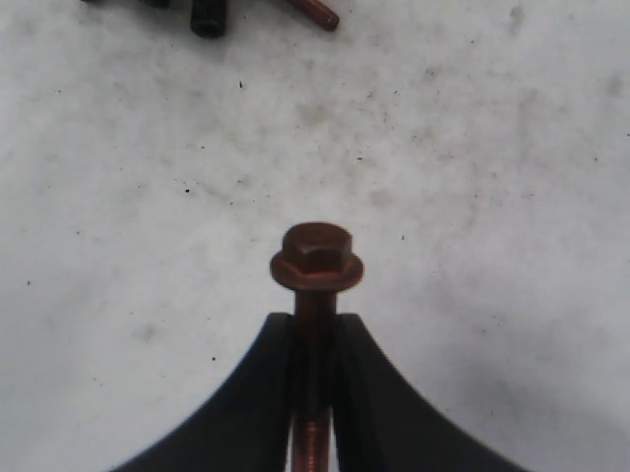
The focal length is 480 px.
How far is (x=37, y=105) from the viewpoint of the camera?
258 millimetres

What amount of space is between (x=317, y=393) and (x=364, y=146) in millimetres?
157

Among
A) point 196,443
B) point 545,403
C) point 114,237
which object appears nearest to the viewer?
point 196,443

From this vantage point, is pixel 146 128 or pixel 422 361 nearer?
pixel 422 361

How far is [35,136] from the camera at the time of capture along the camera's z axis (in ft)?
0.838

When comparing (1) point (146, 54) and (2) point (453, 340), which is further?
(1) point (146, 54)

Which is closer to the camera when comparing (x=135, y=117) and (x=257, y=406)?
(x=257, y=406)

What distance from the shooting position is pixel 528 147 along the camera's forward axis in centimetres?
23.9

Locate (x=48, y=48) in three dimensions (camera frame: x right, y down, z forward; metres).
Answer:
(-0.145, -0.090, 0.264)

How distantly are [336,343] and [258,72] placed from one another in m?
0.186

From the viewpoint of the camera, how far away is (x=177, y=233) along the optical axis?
242mm

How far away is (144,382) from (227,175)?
10.7 cm

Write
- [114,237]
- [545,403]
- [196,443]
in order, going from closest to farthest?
[196,443] → [545,403] → [114,237]

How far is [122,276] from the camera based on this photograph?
0.787 feet

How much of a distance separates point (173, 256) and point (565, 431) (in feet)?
0.650

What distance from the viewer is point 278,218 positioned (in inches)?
9.46

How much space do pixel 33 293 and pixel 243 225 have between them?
0.109 metres

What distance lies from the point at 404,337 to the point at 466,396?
37mm

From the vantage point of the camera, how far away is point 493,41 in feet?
0.819

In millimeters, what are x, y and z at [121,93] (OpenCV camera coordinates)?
(-103, -64, 257)

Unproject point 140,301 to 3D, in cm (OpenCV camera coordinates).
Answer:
(-8.6, 4.2, 23.7)

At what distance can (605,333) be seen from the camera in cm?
22.2

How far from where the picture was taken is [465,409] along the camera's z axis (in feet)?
0.721
